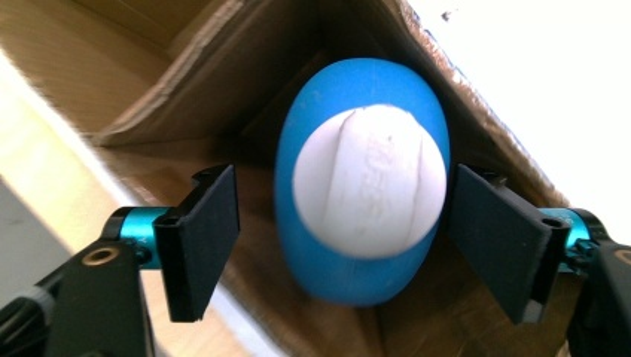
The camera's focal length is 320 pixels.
Point (x=200, y=149) is how far from the camera? Round it. Answer: Roughly 0.17 m from the viewpoint.
Point (x=582, y=122) is how far from the camera? Round it. Answer: Roughly 0.24 m from the viewpoint.
Point (x=5, y=152) is how far from the camera? Round it. Answer: Roughly 0.30 m from the viewpoint.
Point (x=532, y=223) is how far from the camera? Round it. Answer: Roughly 0.07 m from the viewpoint.
Point (x=216, y=130) is how far from the camera? Round it. Answer: Roughly 0.20 m from the viewpoint.
Point (x=228, y=112) is how far from the camera? Round it. Answer: Roughly 0.18 m from the viewpoint.
From where this photo was taken, how far away is point (x=3, y=259)? Round it. Answer: Around 1.09 m.
